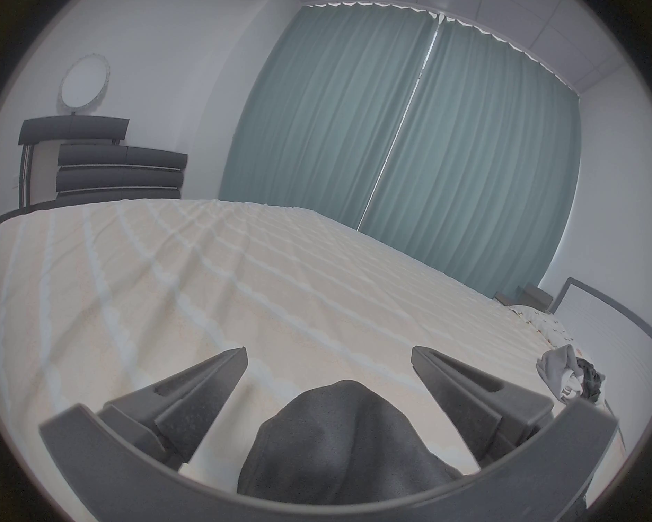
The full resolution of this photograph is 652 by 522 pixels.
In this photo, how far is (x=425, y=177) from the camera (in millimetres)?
1165

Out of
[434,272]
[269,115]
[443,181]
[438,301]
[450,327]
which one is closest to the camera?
[450,327]

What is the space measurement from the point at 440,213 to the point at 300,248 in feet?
4.070

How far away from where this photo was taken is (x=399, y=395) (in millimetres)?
146

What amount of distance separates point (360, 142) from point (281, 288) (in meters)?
1.451

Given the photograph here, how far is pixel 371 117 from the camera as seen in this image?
1.177 m

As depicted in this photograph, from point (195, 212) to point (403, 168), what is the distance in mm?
1356

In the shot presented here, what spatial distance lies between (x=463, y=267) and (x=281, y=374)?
5.105 ft

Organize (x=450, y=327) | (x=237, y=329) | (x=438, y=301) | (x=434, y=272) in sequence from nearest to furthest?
(x=237, y=329), (x=450, y=327), (x=438, y=301), (x=434, y=272)

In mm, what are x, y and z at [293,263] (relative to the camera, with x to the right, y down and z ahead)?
(-62, 5, 339)

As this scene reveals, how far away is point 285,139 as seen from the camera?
57.50 inches

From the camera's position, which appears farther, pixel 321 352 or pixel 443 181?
pixel 443 181

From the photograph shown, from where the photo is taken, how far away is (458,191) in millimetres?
1099

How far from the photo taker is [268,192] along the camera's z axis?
64.81 inches

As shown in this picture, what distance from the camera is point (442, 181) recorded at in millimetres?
1125

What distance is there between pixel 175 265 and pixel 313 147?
5.124 feet

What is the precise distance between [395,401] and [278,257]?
29.1 centimetres

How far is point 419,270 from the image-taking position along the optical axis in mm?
751

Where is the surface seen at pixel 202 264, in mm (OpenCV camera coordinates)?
(-172, 5, 221)

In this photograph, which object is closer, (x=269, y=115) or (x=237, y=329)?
(x=237, y=329)

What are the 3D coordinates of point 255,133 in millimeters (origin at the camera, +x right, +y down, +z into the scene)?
(-717, -1301, 1536)

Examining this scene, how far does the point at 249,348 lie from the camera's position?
0.145 metres
